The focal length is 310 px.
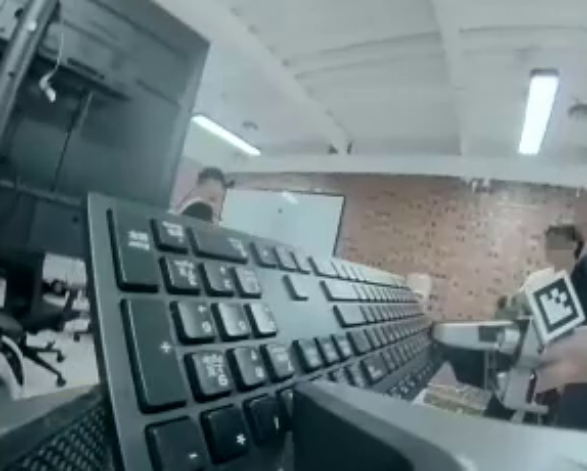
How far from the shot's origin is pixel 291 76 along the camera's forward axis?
2.893m

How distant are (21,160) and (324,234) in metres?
2.154

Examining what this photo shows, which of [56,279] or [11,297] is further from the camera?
[56,279]

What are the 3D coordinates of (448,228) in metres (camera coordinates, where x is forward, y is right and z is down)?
(3.432, 1.734, -0.083)

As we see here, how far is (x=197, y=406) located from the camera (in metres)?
0.080

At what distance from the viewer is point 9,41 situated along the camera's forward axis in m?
0.303

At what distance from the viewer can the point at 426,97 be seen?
286.9 centimetres

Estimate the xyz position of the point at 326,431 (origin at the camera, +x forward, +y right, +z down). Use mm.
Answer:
(75, 11, 51)

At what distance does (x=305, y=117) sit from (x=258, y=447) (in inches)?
152.53

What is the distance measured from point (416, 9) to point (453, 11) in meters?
0.302

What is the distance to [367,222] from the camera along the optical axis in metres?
3.816

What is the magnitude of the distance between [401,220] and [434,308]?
104.5 centimetres

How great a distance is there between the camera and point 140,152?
647mm

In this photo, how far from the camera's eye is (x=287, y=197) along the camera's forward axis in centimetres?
267.0

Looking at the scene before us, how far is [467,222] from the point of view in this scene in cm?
337.2

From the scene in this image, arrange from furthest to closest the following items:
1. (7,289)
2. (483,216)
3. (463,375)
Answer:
(483,216)
(7,289)
(463,375)

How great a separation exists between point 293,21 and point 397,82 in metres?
1.136

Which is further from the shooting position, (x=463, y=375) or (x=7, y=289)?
(x=7, y=289)

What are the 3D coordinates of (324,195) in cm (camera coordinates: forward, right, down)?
(252.5, 25.1, -32.0)

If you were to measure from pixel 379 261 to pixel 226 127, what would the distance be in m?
2.421

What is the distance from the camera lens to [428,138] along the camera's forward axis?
3.612 meters

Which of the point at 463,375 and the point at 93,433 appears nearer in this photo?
the point at 93,433

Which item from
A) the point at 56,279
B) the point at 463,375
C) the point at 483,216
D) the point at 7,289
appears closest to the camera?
the point at 463,375
